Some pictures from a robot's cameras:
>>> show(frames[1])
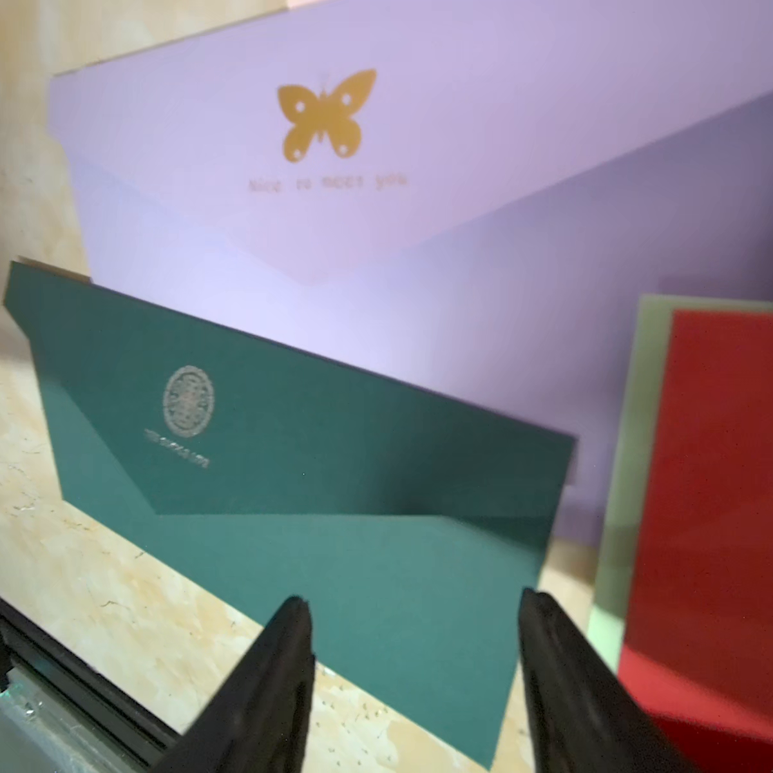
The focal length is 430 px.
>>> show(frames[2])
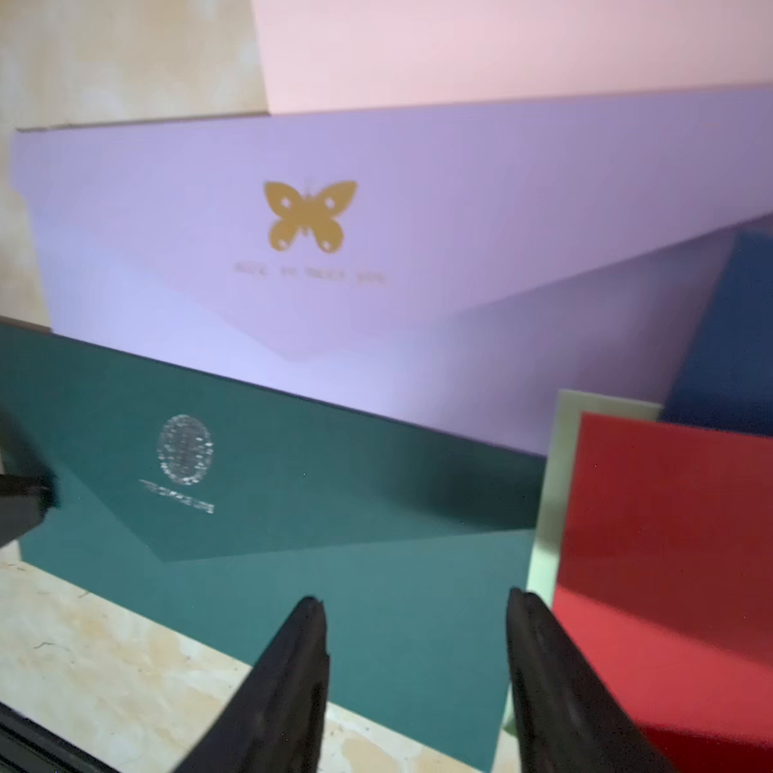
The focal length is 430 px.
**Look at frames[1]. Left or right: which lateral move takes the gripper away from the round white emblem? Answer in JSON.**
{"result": "right"}

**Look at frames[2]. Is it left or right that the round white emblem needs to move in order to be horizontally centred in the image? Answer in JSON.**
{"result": "right"}

